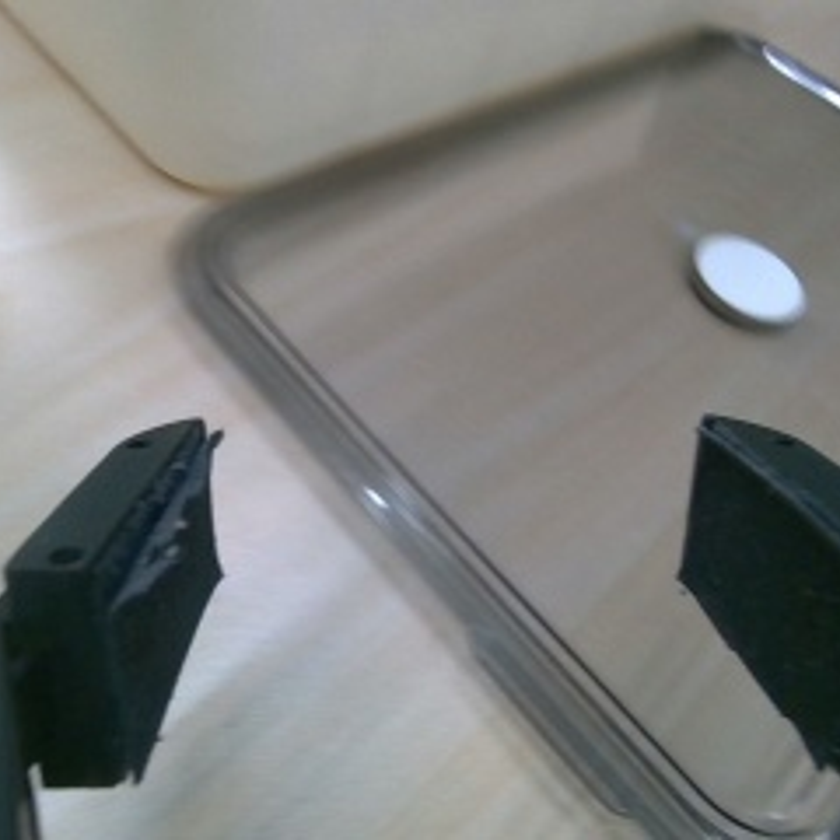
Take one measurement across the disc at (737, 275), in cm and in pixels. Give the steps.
Physical size ≈ 4.2 cm
Endpoints: (698, 236), (787, 325)
Apparent size = sqrt((787 - 698)^2 + (325 - 236)^2) = 126 px
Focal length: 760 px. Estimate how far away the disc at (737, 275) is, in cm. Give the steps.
Depth = focal length * physical size / apparent size = 760 * 4.2 / 126 = 25.3 cm
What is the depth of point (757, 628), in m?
0.085
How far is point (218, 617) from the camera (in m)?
0.152
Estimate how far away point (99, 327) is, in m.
0.185
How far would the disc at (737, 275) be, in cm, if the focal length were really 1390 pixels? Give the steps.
Depth = focal length * physical size / apparent size = 1390 * 4.2 / 126 = 46.3 cm
